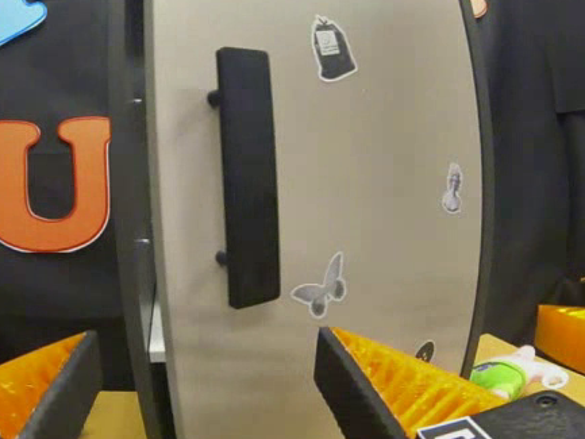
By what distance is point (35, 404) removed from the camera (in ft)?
0.30

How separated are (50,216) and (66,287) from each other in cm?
16.2

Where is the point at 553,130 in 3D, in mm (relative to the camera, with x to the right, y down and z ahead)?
(747, -239, 1040)

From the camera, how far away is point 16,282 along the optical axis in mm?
733

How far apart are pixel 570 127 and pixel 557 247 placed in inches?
14.52

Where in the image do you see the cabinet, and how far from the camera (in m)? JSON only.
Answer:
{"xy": [129, 103], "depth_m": 0.338}

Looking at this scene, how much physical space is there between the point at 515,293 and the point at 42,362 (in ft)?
3.79

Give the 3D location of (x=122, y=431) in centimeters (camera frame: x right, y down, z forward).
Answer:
(-27.4, 44.7, 64.8)

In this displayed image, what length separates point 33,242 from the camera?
2.401 feet

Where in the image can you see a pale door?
[330,170]

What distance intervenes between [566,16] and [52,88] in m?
1.34

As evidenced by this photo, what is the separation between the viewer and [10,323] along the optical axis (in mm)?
741

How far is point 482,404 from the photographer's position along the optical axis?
102 mm

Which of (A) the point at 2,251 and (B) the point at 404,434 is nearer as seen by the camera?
(B) the point at 404,434

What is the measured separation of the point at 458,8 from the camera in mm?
430

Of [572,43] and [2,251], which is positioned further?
[572,43]

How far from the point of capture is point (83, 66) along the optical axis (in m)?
0.73

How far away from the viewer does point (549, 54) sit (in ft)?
3.36

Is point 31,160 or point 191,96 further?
point 31,160

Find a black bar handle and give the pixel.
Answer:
[246, 177]
